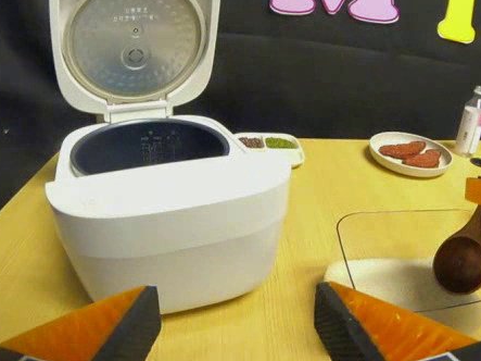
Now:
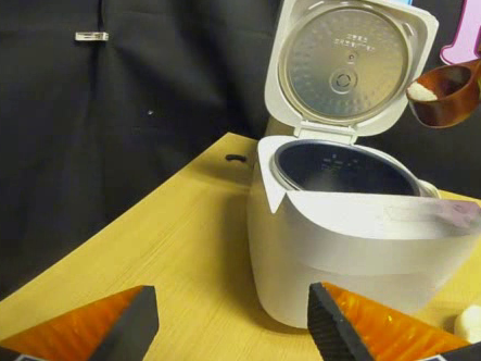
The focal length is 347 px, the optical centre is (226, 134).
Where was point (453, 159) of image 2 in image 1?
[312, 106]
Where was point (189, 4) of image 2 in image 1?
[11, 16]
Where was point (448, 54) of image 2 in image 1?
[278, 3]
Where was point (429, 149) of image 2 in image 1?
[283, 102]
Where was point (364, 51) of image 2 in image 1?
[148, 22]
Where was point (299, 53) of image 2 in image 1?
[80, 40]
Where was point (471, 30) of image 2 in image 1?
out of view
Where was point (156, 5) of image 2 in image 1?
out of view
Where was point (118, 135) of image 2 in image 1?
out of view
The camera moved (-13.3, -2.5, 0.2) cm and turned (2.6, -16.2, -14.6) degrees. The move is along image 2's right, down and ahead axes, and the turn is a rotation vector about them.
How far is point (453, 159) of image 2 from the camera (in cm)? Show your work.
In image 1: (312, 106)
Lens distortion: too large to triangulate
Depth ≈ 79.0 cm
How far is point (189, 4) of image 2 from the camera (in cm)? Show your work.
In image 1: (11, 16)
Lens distortion: too large to triangulate
Depth ≈ 84.9 cm
